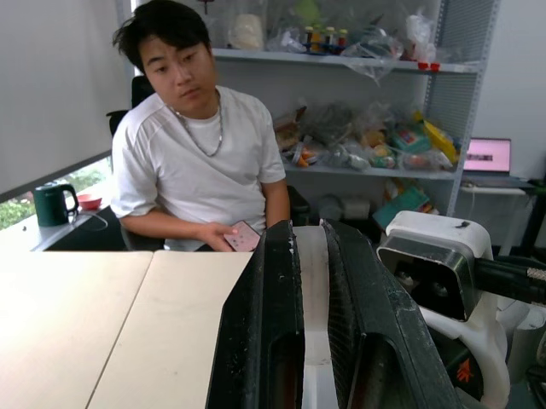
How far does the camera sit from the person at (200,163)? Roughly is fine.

89 cm

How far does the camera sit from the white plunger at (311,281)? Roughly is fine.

9 cm

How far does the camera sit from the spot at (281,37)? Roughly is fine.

139 cm

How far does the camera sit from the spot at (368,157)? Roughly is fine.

158 cm

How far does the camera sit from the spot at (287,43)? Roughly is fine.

138 cm

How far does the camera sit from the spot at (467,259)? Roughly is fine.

14 cm

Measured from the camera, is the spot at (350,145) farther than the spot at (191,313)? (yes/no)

yes

